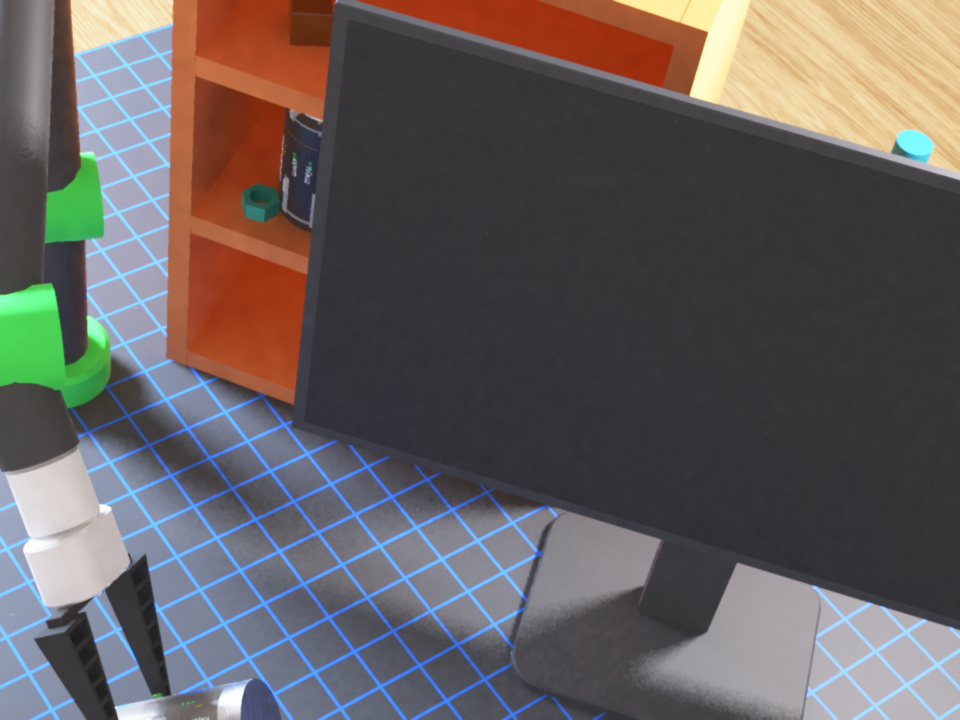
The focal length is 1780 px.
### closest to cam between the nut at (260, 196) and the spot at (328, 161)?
the spot at (328, 161)

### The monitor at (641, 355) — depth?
~1.15 m

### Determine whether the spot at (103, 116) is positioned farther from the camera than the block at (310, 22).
yes

